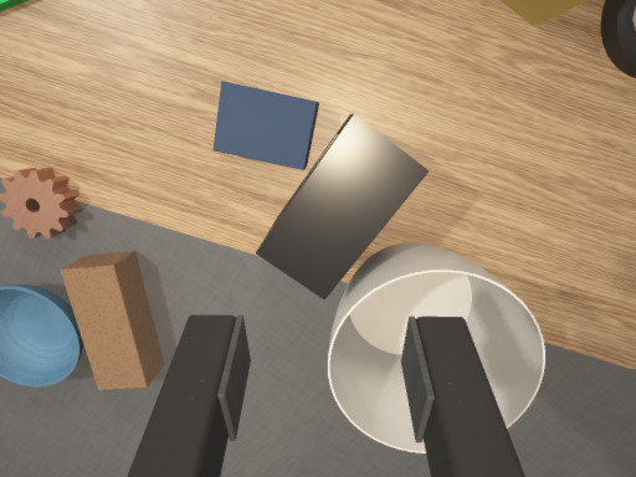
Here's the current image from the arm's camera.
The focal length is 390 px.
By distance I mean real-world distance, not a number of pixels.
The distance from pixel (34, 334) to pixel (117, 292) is 13 centimeters.
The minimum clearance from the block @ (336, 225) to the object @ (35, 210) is 17 centimeters.
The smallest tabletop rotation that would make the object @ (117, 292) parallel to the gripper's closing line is 84 deg.
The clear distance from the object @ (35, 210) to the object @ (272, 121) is 13 centimeters.
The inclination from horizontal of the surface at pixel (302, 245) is 0 deg.
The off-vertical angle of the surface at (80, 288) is 90 deg.
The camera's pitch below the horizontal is 72 deg.
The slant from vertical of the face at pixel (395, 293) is 90 deg.
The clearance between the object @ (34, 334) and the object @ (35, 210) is 4 centimeters.
